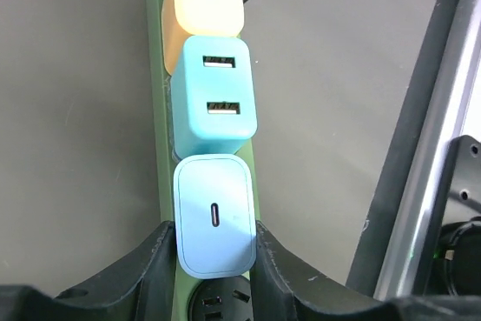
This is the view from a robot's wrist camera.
Any idea how wide the light blue plug at pixel x=212, y=90 is in metres?
It's about 0.032 meters across.
Along the viewing direction, how far away is the light blue plug at pixel x=212, y=90 in metres?
0.123 meters.
